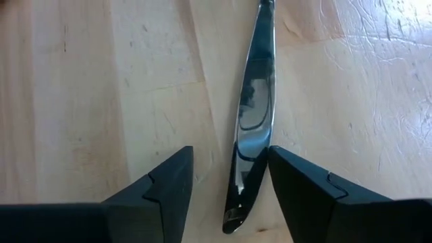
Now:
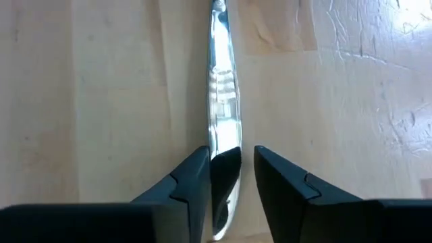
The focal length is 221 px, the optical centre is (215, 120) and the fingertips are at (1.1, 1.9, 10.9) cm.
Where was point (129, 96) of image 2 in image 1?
[170, 94]
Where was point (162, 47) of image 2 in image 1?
[197, 46]
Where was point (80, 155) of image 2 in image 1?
[128, 153]
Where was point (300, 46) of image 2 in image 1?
[328, 35]
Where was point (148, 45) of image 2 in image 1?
[183, 45]
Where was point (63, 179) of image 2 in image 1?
[114, 176]
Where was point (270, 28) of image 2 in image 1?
[297, 21]
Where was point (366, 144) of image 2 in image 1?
[406, 123]
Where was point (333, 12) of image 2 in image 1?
[355, 1]
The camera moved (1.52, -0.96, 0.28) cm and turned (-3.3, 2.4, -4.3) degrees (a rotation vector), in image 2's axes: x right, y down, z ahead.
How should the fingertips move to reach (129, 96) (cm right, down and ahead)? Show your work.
In image 1: (170, 94)
Lens distortion: small
Without the rotation = (170, 94) rotated by (3.3, -2.4, 4.3) degrees = (162, 77)
Disparity in x = 162 - 129 = 33 px
Pixels from centre = 162 - 215 = -53 px
Depth = (focal length · move right - pixels from centre · move ahead) / disparity = (221 · 1.52 - (-53) · 0.28) / 33 = (335.92 - (-14.84)) / 33 = 350.76 / 33 = 10.6 cm
Right of the camera = (x - centre x) · depth / focal length = (129 - 215) · 10.6 / 221 = -4.1 cm
Down from the camera = (y - centre y) · depth / focal length = (96 - 120) · 10.6 / 221 = -1.2 cm
From the fingertips = (right, down, depth) - fingertips = (-4.1, -1.2, 10.6) - (1.1, 1.9, 10.9) = (-5.2, -3.1, -0.3) cm
Would the fingertips close on that exact spot? no
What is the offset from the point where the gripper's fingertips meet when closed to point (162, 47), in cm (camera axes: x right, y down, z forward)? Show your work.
In image 1: (197, 46)
Lens distortion: small
Without the rotation = (197, 46) rotated by (3.3, -2.4, 4.3) degrees = (193, 30)
Disparity in x = 193 - 162 = 31 px
Pixels from centre = 193 - 215 = -22 px
Depth = (focal length · move right - pixels from centre · move ahead) / disparity = (221 · 1.52 - (-22) · 0.28) / 31 = (335.92 - (-6.16)) / 31 = 342.08 / 31 = 11.0 cm
Right of the camera = (x - centre x) · depth / focal length = (162 - 215) · 11.0 / 221 = -2.6 cm
Down from the camera = (y - centre y) · depth / focal length = (47 - 120) · 11.0 / 221 = -3.6 cm
From the fingertips = (right, down, depth) - fingertips = (-2.6, -3.6, 11.0) - (1.1, 1.9, 10.9) = (-3.7, -5.5, 0.1) cm
Would the fingertips close on that exact spot? no
